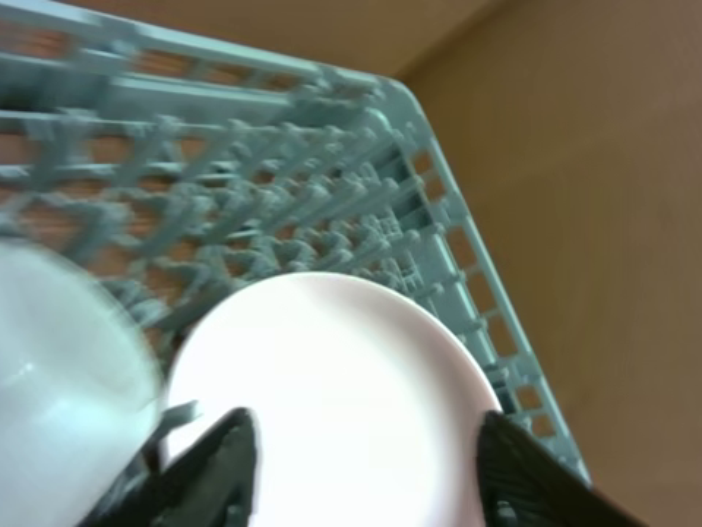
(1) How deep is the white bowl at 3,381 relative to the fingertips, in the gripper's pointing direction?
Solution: 40 mm.
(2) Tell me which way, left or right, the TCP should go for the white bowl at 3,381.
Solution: Left.
